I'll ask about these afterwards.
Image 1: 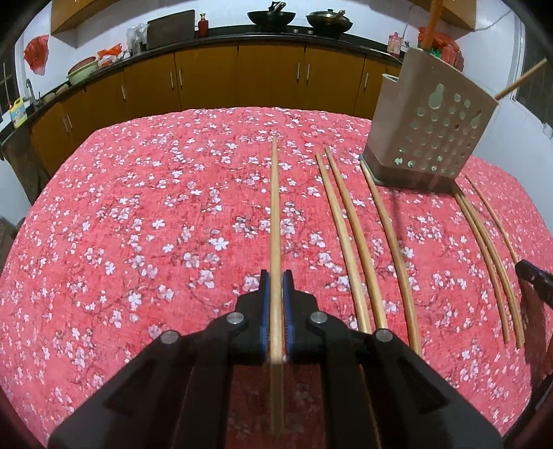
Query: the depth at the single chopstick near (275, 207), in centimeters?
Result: The single chopstick near (275, 207) sits about 16.1 centimeters away.
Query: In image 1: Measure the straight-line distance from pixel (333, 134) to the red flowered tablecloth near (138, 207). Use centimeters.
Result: Roughly 24.4 centimeters in a straight line.
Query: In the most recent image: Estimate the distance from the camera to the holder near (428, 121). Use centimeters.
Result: I'd say 13.4 centimeters.
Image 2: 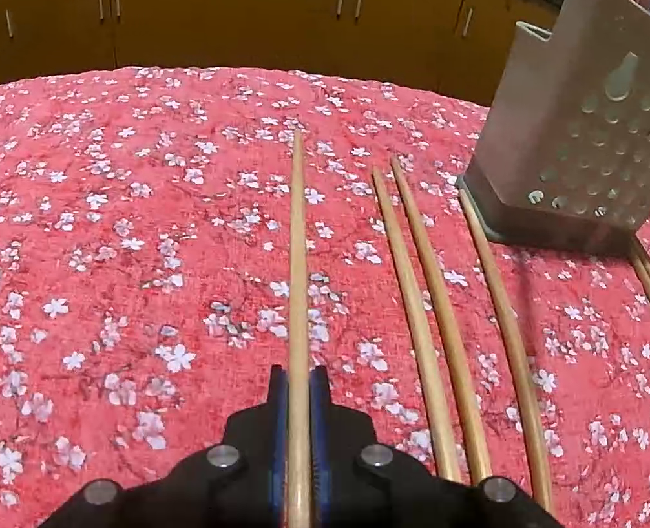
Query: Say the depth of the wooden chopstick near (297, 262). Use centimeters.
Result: The depth is 15.6 centimeters.
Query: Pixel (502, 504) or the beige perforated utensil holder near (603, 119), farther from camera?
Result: It's the beige perforated utensil holder near (603, 119).
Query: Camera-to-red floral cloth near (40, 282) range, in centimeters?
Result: Approximately 13.4 centimeters.
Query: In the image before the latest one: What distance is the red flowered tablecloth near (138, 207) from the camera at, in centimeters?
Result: Depth: 16.1 centimeters.
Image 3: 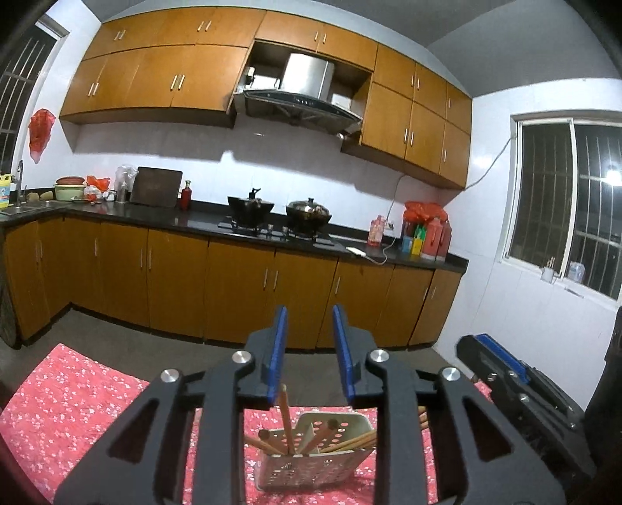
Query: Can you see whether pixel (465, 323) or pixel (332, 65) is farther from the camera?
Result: The more distant is pixel (465, 323).
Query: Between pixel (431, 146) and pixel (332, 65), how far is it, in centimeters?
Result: Around 98.2 centimeters.
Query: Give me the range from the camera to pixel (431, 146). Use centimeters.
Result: 159.1 centimeters, roughly.
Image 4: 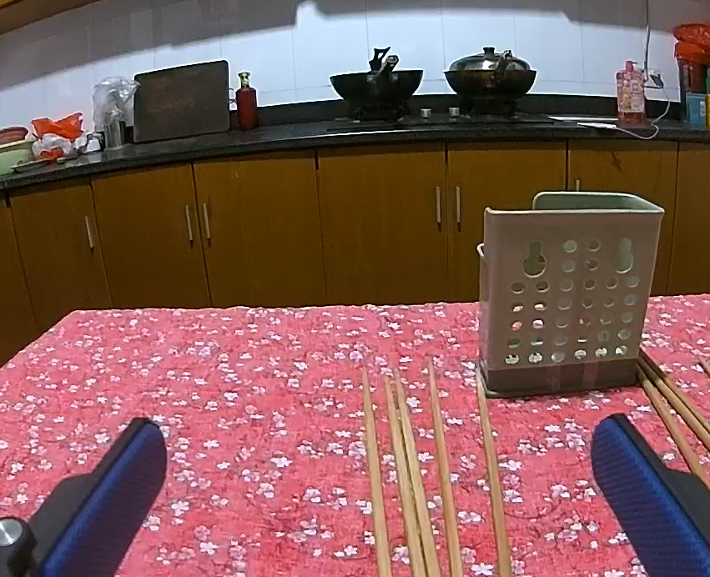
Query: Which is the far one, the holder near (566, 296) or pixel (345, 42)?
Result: Pixel (345, 42) is the farther one.
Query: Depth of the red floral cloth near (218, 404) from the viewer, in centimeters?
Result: Its depth is about 38.3 centimeters.
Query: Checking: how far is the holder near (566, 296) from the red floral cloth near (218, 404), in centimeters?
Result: The distance is about 27.2 centimeters.
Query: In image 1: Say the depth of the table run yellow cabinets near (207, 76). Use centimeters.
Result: About 97.1 centimeters.
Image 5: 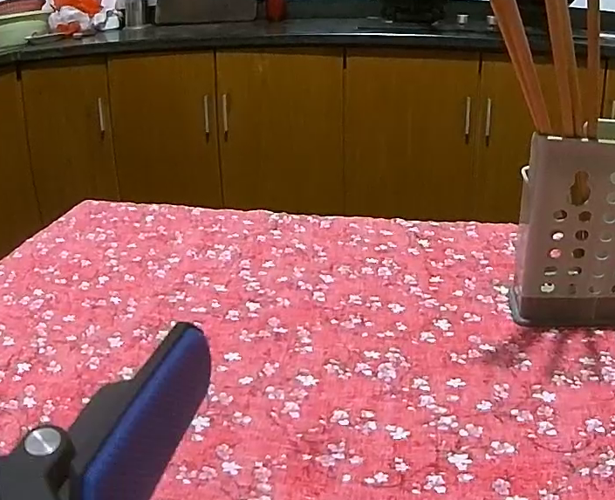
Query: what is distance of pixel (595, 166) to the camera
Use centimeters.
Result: Approximately 30.0 centimeters.
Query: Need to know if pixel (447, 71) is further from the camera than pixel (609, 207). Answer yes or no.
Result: yes
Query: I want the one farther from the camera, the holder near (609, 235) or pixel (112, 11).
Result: Pixel (112, 11).
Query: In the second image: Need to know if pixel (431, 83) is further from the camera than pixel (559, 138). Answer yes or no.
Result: yes
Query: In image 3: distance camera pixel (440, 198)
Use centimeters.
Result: About 208.7 centimeters from the camera.
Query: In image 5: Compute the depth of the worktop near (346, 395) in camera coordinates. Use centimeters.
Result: About 31.3 centimeters.
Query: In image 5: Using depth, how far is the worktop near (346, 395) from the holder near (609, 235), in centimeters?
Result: The distance is about 20.5 centimeters.
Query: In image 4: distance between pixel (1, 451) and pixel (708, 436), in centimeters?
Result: About 51.2 centimeters apart.
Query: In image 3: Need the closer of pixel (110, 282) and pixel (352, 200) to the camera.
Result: It's pixel (110, 282).
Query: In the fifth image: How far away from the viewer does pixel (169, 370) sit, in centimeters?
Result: I'd estimate 10.1 centimeters.
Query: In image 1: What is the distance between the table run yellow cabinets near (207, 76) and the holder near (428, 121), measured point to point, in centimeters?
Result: 126.1 centimeters
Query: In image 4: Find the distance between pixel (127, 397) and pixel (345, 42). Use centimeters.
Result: About 179.1 centimeters.
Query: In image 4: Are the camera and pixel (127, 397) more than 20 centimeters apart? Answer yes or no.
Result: yes
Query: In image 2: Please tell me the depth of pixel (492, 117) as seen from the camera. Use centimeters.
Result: I'd estimate 18.8 centimeters.
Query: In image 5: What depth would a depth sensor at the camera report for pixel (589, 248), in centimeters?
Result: That's 32.8 centimeters.
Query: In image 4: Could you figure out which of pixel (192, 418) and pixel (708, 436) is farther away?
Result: That would be pixel (192, 418).
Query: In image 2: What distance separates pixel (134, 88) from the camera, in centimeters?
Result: It's about 25.4 centimeters away.
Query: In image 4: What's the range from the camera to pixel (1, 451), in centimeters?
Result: It's 31.1 centimeters away.
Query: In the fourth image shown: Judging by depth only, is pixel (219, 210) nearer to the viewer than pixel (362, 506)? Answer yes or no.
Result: no
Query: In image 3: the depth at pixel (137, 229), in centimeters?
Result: Maybe 108.8 centimeters.
